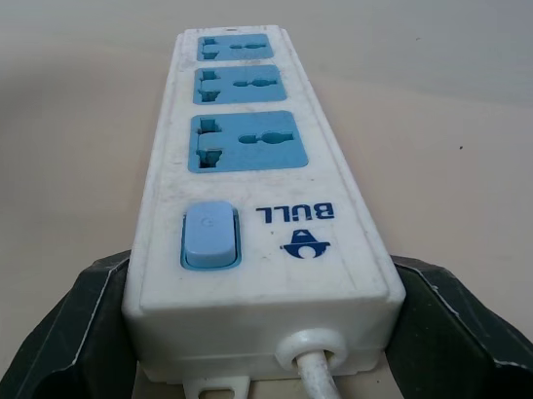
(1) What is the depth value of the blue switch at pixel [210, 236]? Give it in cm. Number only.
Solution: 7.9
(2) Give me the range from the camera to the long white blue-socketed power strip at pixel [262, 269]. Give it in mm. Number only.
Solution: 77
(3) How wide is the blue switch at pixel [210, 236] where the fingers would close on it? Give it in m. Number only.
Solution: 0.011
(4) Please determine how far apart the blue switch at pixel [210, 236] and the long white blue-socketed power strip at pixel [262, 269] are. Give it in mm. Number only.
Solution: 12
